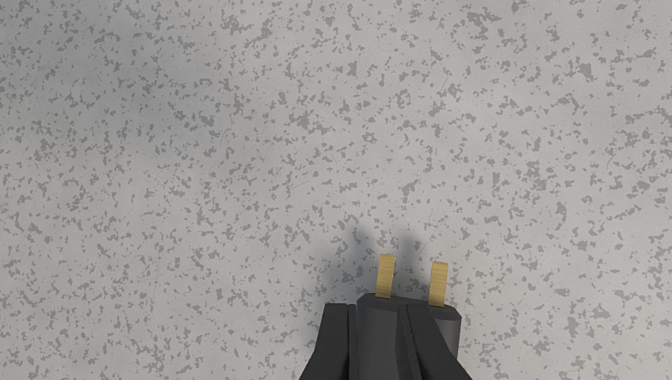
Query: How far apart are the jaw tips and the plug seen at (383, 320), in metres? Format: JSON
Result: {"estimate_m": 0.051}
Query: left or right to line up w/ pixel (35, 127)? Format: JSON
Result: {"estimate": "left"}
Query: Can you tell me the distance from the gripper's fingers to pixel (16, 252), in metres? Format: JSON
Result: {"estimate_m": 0.210}
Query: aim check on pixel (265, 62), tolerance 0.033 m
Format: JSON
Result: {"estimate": false}
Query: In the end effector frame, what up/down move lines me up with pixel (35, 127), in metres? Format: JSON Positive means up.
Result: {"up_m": 0.027}
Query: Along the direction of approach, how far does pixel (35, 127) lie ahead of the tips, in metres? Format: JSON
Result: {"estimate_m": 0.123}
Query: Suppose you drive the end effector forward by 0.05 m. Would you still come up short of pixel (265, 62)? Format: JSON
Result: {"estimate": true}
